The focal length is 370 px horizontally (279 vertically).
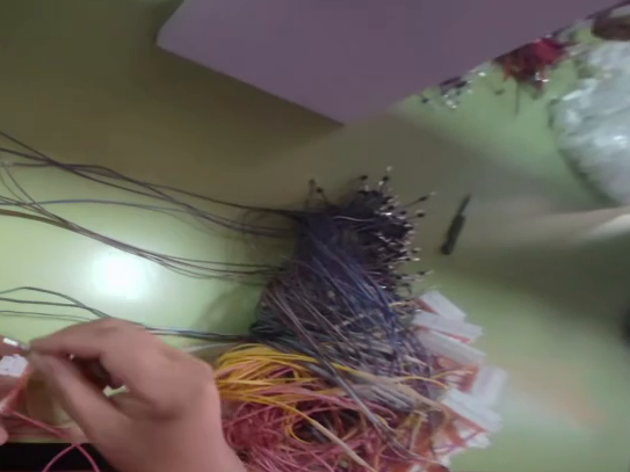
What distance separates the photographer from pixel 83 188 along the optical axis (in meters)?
0.27

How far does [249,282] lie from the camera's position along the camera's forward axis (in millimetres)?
377

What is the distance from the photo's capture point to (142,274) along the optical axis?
287mm

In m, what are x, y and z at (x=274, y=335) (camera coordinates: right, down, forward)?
(-0.015, 0.095, 0.318)

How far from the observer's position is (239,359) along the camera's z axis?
29.3 cm

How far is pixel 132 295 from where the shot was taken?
274mm

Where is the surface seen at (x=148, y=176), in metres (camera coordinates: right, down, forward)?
(-0.132, -0.087, 0.376)

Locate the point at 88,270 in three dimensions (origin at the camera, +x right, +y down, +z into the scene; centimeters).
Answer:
(-13.6, 2.2, 25.2)

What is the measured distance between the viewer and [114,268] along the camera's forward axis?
26.9 cm

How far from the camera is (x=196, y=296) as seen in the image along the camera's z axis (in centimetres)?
32.4

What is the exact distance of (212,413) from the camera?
0.468 feet

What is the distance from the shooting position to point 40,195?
0.784ft
